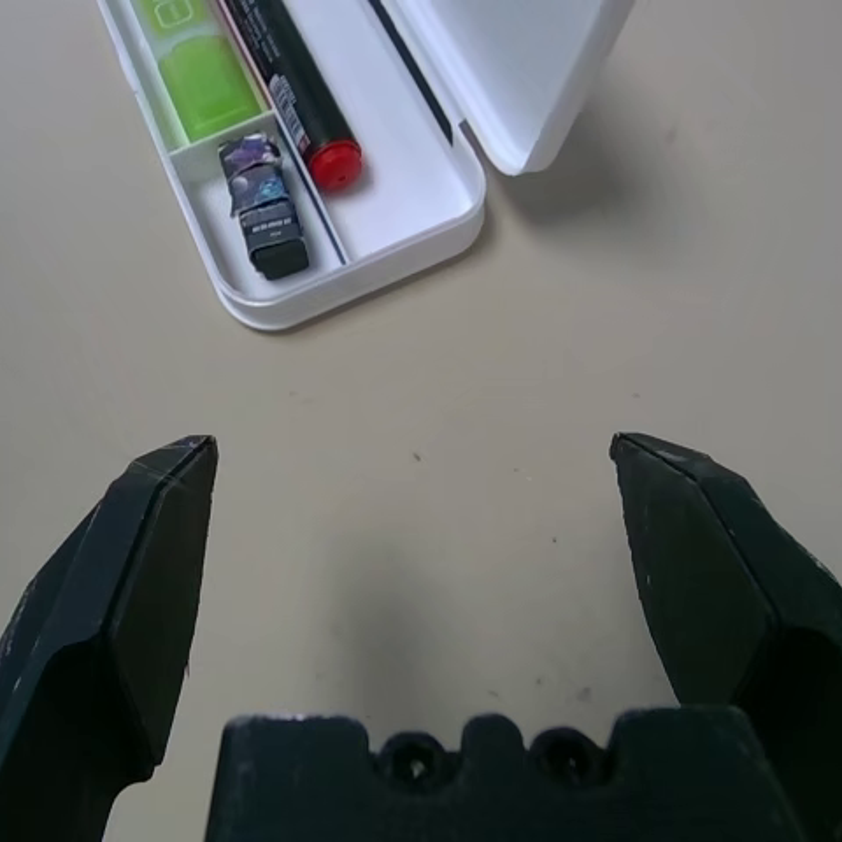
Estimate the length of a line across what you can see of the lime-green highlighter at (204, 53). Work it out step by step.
True size ≈ 2.5 cm
Endpoints: (161, 72), (230, 42)
Size in pixels = √((230 - 161)² + (72 - 42)²) = 75 px
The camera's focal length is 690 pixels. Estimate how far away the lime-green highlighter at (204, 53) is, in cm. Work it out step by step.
Distance from the camera = focal length · true size / size in pixels = 690 · 2.5 / 75 = 23.0 cm
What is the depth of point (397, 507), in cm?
18.8
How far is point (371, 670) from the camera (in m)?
0.175
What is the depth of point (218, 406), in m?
0.201
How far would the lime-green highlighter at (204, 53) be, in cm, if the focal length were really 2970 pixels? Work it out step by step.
Distance from the camera = focal length · true size / size in pixels = 2970 · 2.5 / 75 = 99.0 cm
